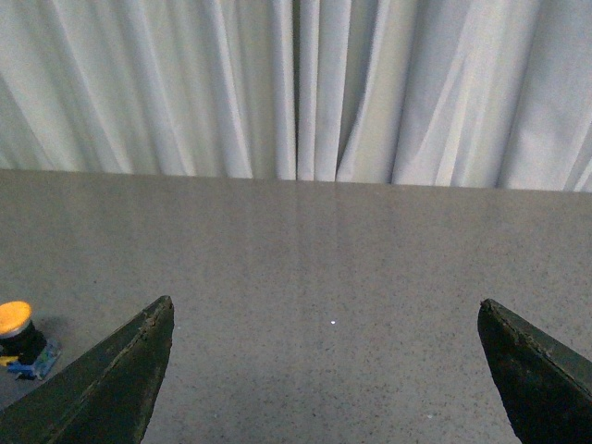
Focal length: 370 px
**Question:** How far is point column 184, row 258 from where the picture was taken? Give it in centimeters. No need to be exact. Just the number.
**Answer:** 49

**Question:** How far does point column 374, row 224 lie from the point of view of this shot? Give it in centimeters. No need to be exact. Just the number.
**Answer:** 54

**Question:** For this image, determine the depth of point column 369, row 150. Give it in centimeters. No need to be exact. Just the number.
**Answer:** 63

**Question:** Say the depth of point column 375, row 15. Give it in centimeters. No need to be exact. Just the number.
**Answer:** 50

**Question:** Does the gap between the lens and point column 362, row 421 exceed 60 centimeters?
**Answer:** No.

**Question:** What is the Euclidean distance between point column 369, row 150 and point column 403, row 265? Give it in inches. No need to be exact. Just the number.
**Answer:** 10

